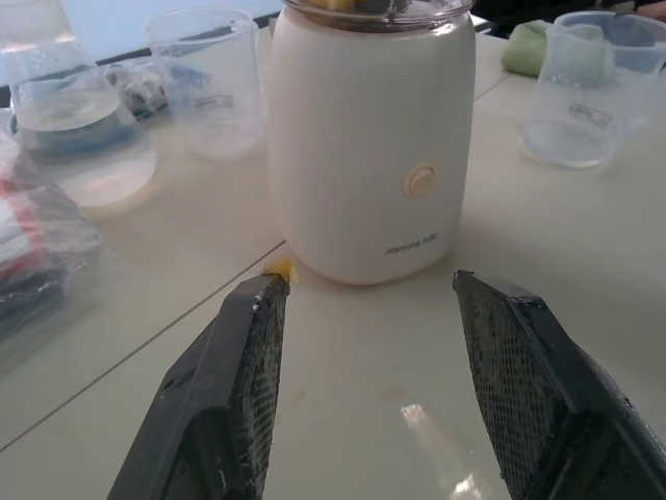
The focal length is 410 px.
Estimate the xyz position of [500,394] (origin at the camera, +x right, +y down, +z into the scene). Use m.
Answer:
(0.032, 0.027, 0.077)

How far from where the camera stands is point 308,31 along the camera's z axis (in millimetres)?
212

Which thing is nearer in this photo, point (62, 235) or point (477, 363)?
point (477, 363)

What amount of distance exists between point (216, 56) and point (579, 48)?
0.304 metres

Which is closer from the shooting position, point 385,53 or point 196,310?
point 385,53

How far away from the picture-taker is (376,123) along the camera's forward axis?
8.53 inches

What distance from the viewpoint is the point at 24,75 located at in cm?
29.5

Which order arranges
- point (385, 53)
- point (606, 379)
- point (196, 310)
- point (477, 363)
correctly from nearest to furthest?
point (606, 379)
point (477, 363)
point (385, 53)
point (196, 310)

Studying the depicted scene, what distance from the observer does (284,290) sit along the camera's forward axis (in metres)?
0.101

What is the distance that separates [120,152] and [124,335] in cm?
18.0

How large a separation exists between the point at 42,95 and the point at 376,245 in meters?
0.276

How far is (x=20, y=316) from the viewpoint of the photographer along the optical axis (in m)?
0.272

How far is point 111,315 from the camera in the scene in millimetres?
274

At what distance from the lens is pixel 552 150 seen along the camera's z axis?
402 mm

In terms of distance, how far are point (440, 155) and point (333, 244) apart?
8.5cm

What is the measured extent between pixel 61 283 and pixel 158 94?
0.811 ft

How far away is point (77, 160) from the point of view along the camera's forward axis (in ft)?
1.096

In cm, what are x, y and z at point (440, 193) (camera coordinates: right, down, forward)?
(6.8, -3.5, 24.9)

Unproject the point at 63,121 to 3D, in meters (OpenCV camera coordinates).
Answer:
(-0.204, -0.100, 0.311)

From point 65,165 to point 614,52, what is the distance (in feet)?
1.490

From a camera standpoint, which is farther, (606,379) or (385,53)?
(385,53)

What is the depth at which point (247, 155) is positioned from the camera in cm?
41.9

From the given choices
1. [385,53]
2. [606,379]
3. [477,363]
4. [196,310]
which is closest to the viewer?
[606,379]
